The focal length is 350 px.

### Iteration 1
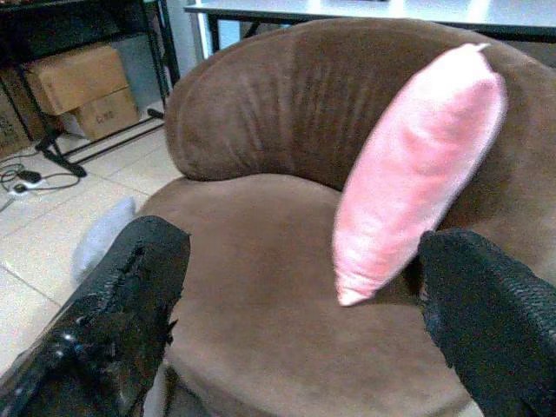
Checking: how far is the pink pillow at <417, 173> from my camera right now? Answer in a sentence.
Measured from the camera, the pink pillow at <417, 173> is 44.5 centimeters away.

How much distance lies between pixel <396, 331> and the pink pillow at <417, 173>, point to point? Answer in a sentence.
A string stretched from pixel <396, 331> to the pink pillow at <417, 173> would measure 25.3 centimeters.

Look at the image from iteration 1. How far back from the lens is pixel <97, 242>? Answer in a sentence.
The picture puts pixel <97, 242> at a depth of 76.2 centimeters.


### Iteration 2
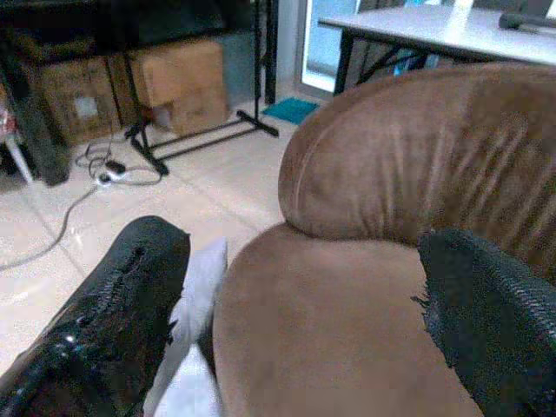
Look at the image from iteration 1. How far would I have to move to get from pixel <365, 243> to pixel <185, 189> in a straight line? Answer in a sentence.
Between pixel <365, 243> and pixel <185, 189>, the distance is 50.8 centimeters.

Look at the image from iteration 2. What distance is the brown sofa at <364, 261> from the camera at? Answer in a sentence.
The range from the camera to the brown sofa at <364, 261> is 68.7 centimeters.

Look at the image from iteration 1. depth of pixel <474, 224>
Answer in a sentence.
Measured from the camera, pixel <474, 224> is 47.7 centimeters away.

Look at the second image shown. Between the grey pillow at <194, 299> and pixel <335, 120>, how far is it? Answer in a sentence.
From pixel <335, 120> to the grey pillow at <194, 299> it is 42.2 centimeters.

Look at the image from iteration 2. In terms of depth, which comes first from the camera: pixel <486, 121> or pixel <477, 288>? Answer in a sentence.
Looking at pixel <486, 121> and pixel <477, 288>, what sits nearer the lens is pixel <477, 288>.

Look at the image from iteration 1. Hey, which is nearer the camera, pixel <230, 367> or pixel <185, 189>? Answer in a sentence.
Checking pixel <230, 367> against pixel <185, 189>, the one with less depth is pixel <230, 367>.

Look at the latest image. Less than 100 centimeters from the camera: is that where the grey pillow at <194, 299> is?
yes

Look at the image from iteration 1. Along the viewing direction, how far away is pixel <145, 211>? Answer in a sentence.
Pixel <145, 211> appears at a camera distance of 82.7 centimeters.

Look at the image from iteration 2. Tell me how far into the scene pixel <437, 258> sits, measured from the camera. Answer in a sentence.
By my estimate, pixel <437, 258> is 9.2 centimeters from the camera.

